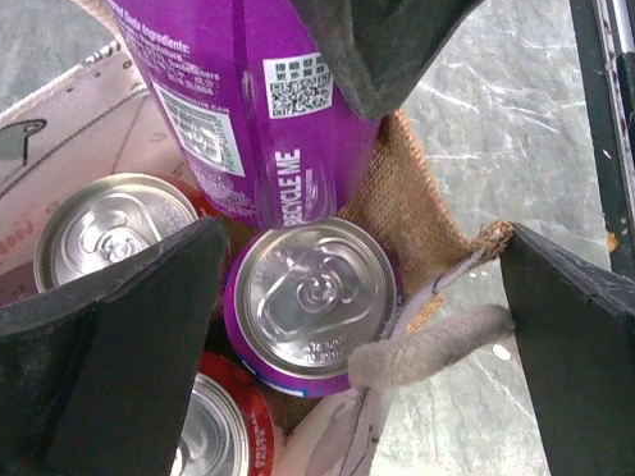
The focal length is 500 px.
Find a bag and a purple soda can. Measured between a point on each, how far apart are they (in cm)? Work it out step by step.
Bag: pixel (91, 124), depth ≈ 16.1 cm
Purple soda can: pixel (313, 292), depth ≈ 16.7 cm
Gap across the image ≈ 9.0 cm
Depth gap = 16.7 - 16.1 = 0.6 cm
Straight-line distance = √(gap across the image² + depth gap²) = √(9.0² + 0.6²) = 9.0 cm
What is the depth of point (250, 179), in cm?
13.0
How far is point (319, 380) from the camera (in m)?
0.16
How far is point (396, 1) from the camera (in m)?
0.07
